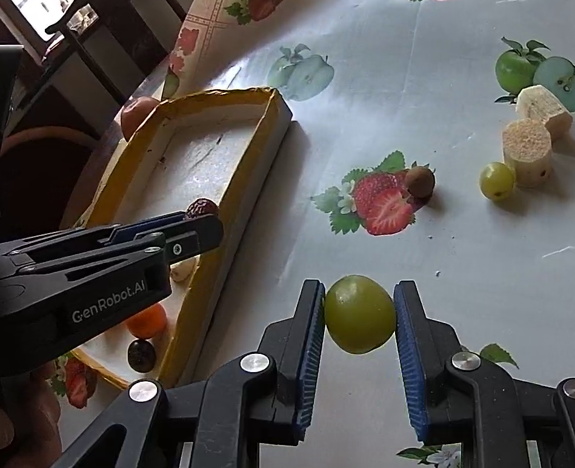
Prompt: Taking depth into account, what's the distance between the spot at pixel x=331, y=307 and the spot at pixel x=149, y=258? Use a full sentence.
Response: The spot at pixel x=149, y=258 lies at a distance from the spot at pixel x=331, y=307 of about 6.5 cm.

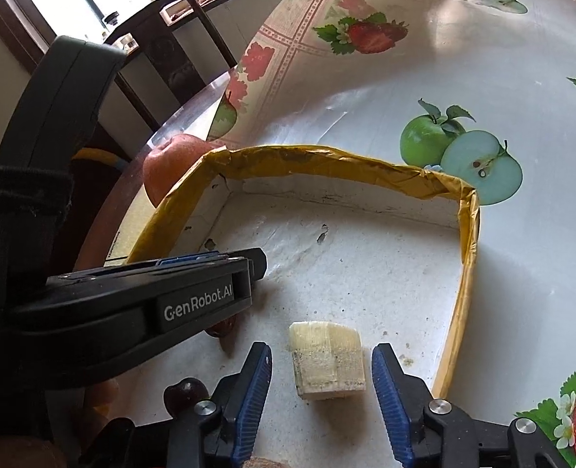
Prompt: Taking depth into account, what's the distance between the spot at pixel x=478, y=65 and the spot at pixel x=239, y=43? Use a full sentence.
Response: The spot at pixel x=239, y=43 lies at a distance from the spot at pixel x=478, y=65 of about 107.3 cm.

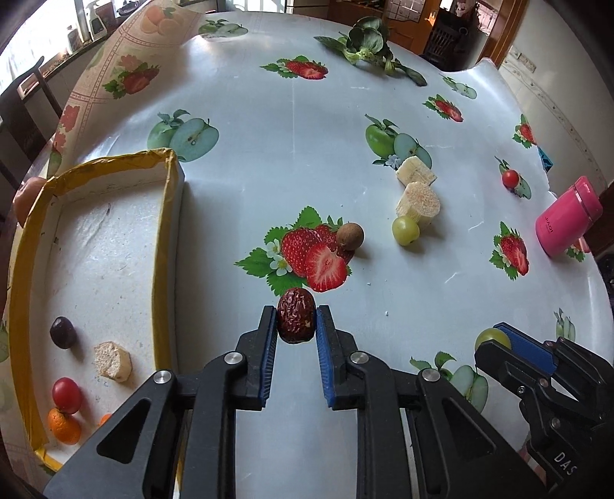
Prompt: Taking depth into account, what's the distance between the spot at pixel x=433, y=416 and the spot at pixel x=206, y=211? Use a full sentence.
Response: The spot at pixel x=206, y=211 lies at a distance from the spot at pixel x=433, y=416 of about 20.6 cm.

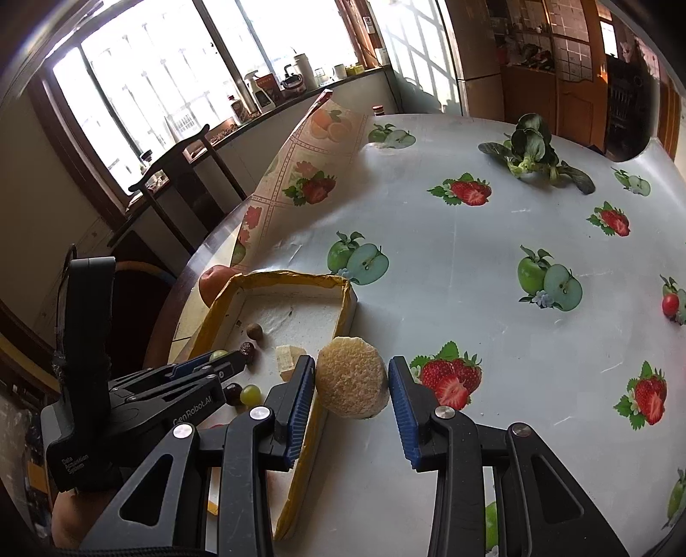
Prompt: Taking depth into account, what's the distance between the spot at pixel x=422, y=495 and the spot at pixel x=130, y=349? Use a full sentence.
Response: The spot at pixel x=130, y=349 lies at a distance from the spot at pixel x=422, y=495 of about 160.1 cm.

